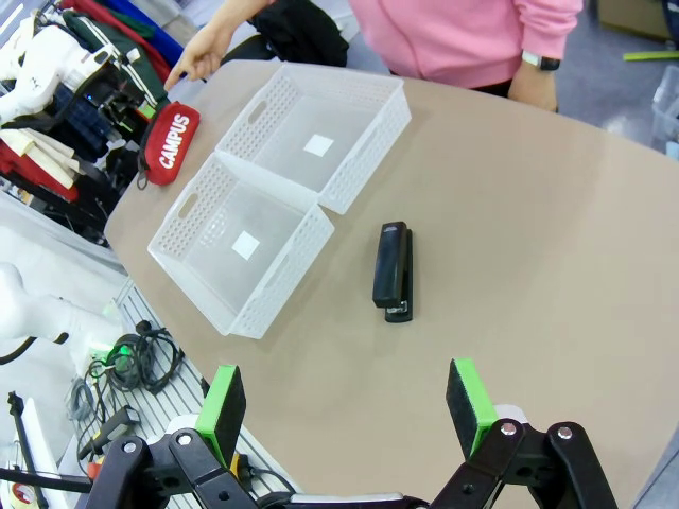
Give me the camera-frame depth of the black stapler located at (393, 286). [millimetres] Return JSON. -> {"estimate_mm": 411}
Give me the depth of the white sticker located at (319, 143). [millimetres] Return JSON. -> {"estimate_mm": 633}
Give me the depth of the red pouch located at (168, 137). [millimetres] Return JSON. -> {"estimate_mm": 824}
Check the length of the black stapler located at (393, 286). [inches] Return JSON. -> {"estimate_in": 4.7}
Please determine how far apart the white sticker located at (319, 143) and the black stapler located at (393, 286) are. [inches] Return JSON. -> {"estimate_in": 13.0}
